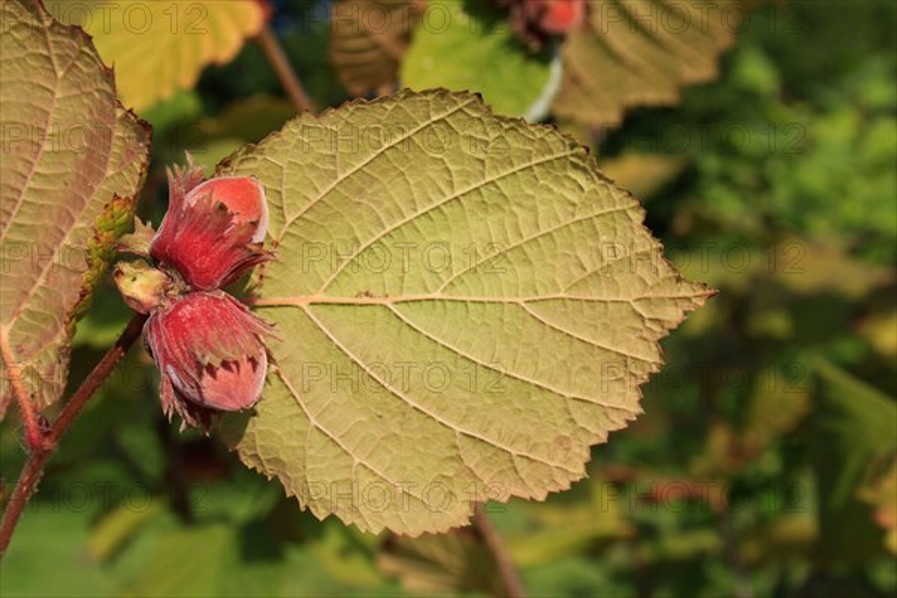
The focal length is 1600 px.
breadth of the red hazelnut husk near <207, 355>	0.022m.
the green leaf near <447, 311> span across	0.088m.
